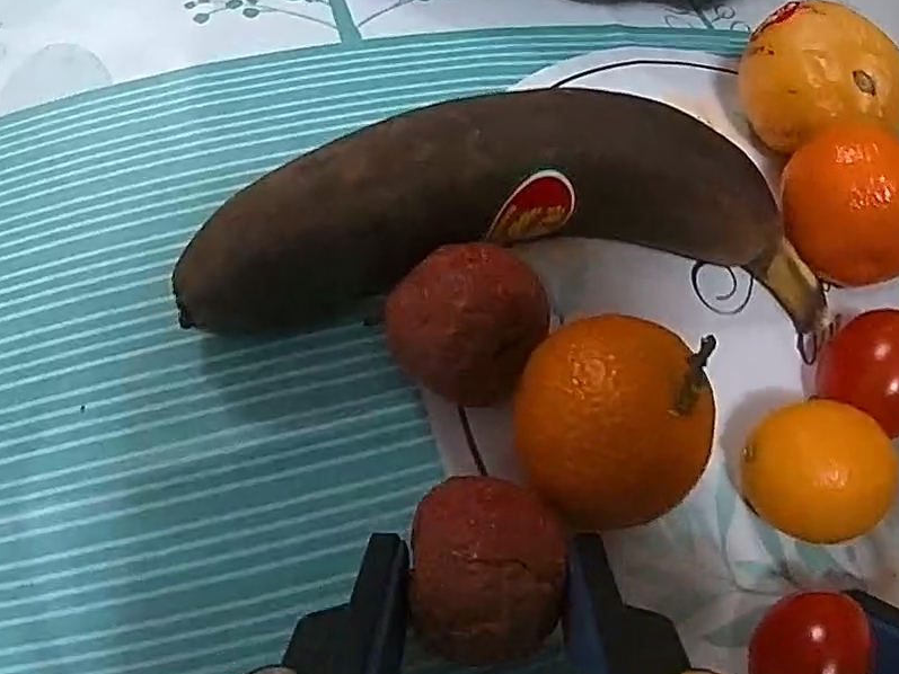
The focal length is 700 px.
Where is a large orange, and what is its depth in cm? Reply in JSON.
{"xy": [614, 422], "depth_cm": 11.2}
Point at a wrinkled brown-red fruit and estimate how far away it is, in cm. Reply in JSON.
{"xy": [486, 571], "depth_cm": 10.2}
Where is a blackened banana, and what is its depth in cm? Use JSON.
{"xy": [467, 194], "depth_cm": 13.1}
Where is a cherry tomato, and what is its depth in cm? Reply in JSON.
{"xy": [811, 647], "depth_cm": 11.6}
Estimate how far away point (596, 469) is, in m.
0.113
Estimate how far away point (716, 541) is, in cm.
14.4
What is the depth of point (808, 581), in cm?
14.4
